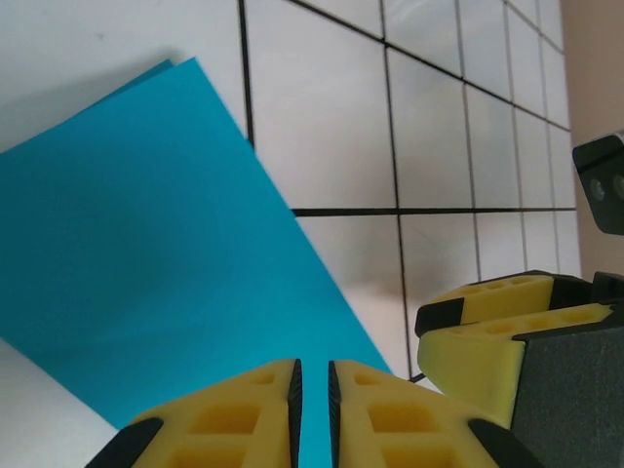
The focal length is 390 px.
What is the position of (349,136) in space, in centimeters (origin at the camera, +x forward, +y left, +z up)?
(20.0, -2.0, 5.2)

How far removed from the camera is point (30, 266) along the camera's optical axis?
101 millimetres

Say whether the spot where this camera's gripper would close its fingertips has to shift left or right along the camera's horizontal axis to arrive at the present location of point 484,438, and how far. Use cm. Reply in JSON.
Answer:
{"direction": "right", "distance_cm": 2.5}

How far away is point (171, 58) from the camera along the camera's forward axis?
0.452 ft

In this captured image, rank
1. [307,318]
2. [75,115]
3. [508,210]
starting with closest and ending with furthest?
[75,115], [307,318], [508,210]

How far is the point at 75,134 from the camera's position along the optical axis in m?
0.11

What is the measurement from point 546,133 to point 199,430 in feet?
1.57

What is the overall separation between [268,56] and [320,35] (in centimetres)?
3.8

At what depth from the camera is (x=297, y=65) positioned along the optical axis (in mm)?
179

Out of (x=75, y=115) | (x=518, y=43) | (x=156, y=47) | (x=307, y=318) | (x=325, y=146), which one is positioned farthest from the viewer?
(x=518, y=43)

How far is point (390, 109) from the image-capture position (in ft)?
0.74

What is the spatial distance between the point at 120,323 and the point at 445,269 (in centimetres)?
20.6

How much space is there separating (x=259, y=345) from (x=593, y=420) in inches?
4.37

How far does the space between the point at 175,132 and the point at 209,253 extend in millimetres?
43

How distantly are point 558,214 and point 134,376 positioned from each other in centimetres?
47.2

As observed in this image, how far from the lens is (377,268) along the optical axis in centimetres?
21.0

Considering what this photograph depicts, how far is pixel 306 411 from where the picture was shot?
0.17 m

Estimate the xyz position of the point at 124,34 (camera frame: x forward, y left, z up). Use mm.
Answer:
(127, 62, 67)

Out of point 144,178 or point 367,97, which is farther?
point 367,97

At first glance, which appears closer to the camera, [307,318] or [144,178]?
[144,178]

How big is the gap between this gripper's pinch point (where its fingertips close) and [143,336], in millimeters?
60

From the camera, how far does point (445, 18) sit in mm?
280

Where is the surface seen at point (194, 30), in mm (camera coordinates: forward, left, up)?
(144, 44, 77)

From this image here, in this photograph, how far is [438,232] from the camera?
25.6 cm

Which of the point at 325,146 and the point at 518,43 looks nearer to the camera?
the point at 325,146

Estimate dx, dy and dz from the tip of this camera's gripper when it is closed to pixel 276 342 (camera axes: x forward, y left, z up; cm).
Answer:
(6.1, 1.5, -0.9)

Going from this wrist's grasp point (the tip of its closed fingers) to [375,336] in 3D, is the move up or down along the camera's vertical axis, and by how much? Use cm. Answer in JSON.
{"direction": "down", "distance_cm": 2.0}
